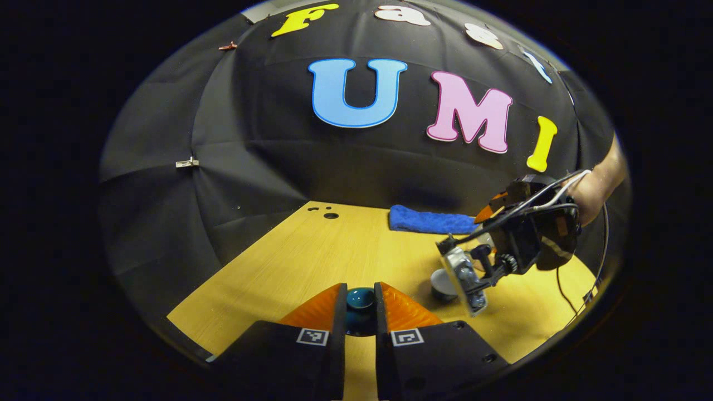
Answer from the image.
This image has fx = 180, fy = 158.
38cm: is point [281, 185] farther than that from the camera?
yes

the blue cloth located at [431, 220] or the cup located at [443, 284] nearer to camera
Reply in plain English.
It's the cup.

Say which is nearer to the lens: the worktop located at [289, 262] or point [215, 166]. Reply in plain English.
The worktop located at [289, 262] is closest.

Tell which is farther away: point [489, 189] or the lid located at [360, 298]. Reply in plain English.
I'd go with point [489, 189].

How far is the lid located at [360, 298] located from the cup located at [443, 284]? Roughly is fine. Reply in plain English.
About 22cm apart.

